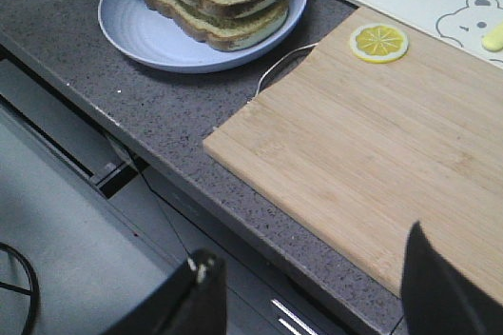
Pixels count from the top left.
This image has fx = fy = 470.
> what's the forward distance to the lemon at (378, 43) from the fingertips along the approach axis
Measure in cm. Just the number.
37.7
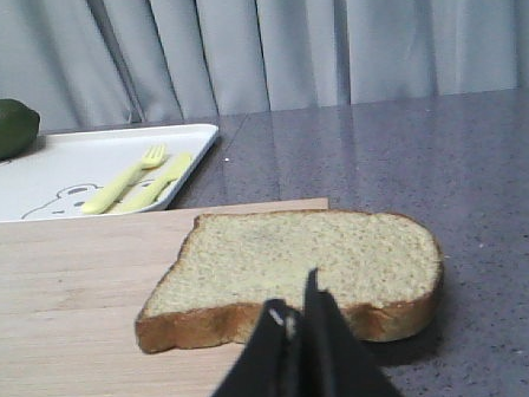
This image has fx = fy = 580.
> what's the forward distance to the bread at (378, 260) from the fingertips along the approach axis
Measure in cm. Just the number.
16.1
